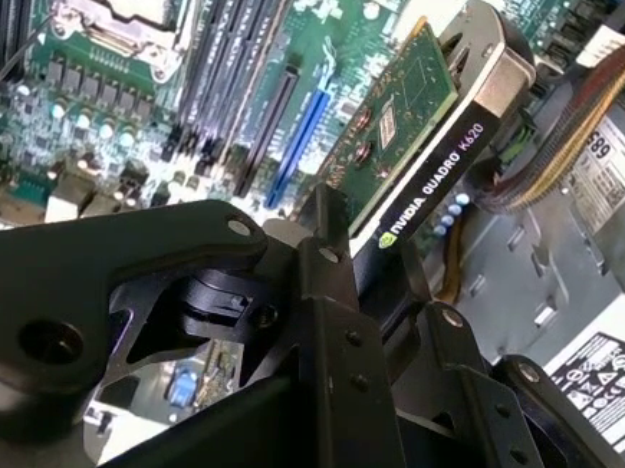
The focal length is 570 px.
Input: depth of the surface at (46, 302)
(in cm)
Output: 7.3
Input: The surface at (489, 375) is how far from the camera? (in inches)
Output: 4.6
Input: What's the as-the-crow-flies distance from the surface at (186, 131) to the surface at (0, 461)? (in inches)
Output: 11.8
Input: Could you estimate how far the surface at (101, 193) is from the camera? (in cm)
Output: 37.8
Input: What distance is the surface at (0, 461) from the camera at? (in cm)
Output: 6.3
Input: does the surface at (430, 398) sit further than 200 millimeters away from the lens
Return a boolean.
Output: false
